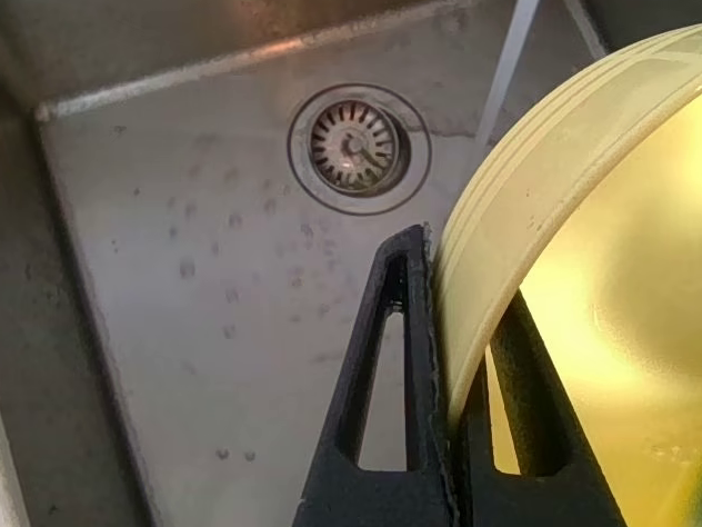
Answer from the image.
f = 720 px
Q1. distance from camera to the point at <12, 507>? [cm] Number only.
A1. 29.0

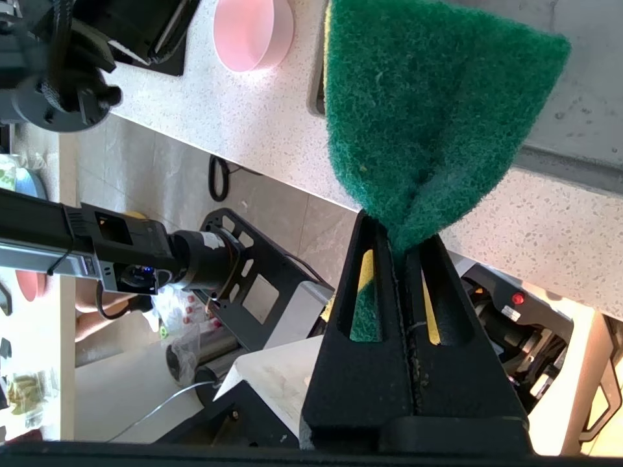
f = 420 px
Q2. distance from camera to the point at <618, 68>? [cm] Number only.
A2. 46.5

